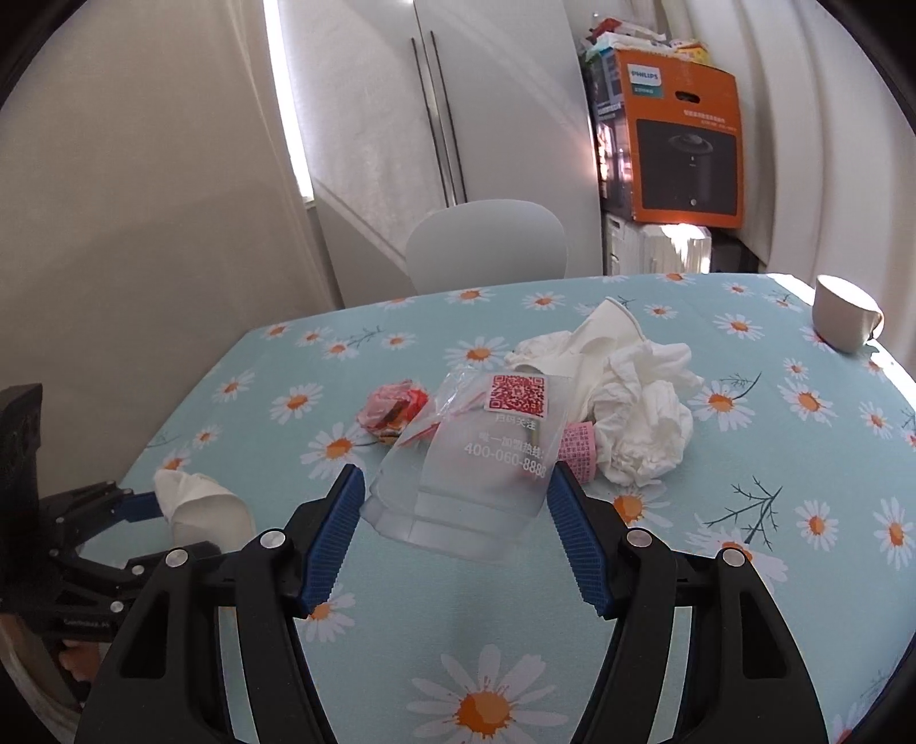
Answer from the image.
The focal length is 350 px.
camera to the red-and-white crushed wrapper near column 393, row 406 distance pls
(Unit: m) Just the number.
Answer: 0.233
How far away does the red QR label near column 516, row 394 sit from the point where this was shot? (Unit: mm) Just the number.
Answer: 117
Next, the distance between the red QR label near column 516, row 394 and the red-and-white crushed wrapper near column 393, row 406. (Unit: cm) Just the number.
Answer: 13.1
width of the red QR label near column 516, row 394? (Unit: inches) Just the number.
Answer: 0.7
